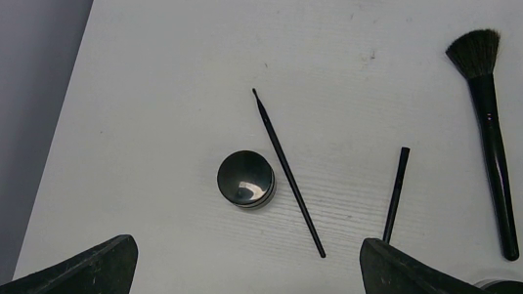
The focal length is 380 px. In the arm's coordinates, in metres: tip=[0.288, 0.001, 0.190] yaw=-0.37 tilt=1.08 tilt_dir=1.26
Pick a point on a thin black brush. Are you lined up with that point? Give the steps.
Thin black brush: pixel (287, 171)
Going straight down, the gripper lands at: (280, 261)
Offset right in the image ≈ 0.008 m
Offset up in the image ≈ 0.077 m
Image right, in the arm's axes = (cos(yaw), sin(yaw)) = (cos(-0.37), sin(-0.37)) = (0.932, -0.362)
Image up, in the arm's axes = (-sin(yaw), cos(yaw)) = (0.362, 0.932)
Move = offset right × image right + offset up × image up = 0.008 × (0.932, -0.362) + 0.077 × (0.362, 0.932) = (0.035, 0.069) m
Goal = tip + move = (0.288, 0.001) + (0.035, 0.069) = (0.323, 0.070) m
Length of the move = √(0.035² + 0.069²) = 0.077 m
Lined up (within 0.02 m)? 0.077 ≥ 0.02, so no
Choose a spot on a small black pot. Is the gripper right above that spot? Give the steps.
Small black pot: pixel (247, 178)
Going straight down, the gripper lands at: (280, 261)
Offset right in the image ≈ -0.023 m
Offset up in the image ≈ 0.065 m
Image right, in the arm's axes = (cos(yaw), sin(yaw)) = (cos(-0.37), sin(-0.37)) = (0.932, -0.362)
Image up, in the arm's axes = (-sin(yaw), cos(yaw)) = (0.362, 0.932)
Move = offset right × image right + offset up × image up = -0.023 × (0.932, -0.362) + 0.065 × (0.362, 0.932) = (0.002, 0.069) m
Goal = tip + move = (0.288, 0.001) + (0.002, 0.069) = (0.290, 0.070) m
Length of the move = √(0.002² + 0.069²) = 0.069 m
Lined up (within 0.02 m)? 0.069 ≥ 0.02, so no
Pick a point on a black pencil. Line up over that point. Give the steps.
Black pencil: pixel (390, 221)
Going straight down, the gripper lands at: (280, 261)
Offset right in the image ≈ 0.091 m
Offset up in the image ≈ 0.032 m
Image right, in the arm's axes = (cos(yaw), sin(yaw)) = (cos(-0.37), sin(-0.37)) = (0.932, -0.362)
Image up, in the arm's axes = (-sin(yaw), cos(yaw)) = (0.362, 0.932)
Move = offset right × image right + offset up × image up = 0.091 × (0.932, -0.362) + 0.032 × (0.362, 0.932) = (0.096, -0.003) m
Goal = tip + move = (0.288, 0.001) + (0.096, -0.003) = (0.384, -0.002) m
Length of the move = √(0.096² + (-0.003)²) = 0.096 m
Lined up before moving (within 0.02 m)? 0.096 ≥ 0.02, so no
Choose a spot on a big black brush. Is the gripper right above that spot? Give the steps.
Big black brush: pixel (490, 141)
Going straight down, the gripper lands at: (280, 261)
Offset right in the image ≈ 0.171 m
Offset up in the image ≈ 0.094 m
Image right, in the arm's axes = (cos(yaw), sin(yaw)) = (cos(-0.37), sin(-0.37)) = (0.932, -0.362)
Image up, in the arm's axes = (-sin(yaw), cos(yaw)) = (0.362, 0.932)
Move = offset right × image right + offset up × image up = 0.171 × (0.932, -0.362) + 0.094 × (0.362, 0.932) = (0.193, 0.026) m
Goal = tip + move = (0.288, 0.001) + (0.193, 0.026) = (0.481, 0.027) m
Length of the move = √(0.193² + 0.026²) = 0.195 m
Lined up (within 0.02 m)? 0.195 ≥ 0.02, so no
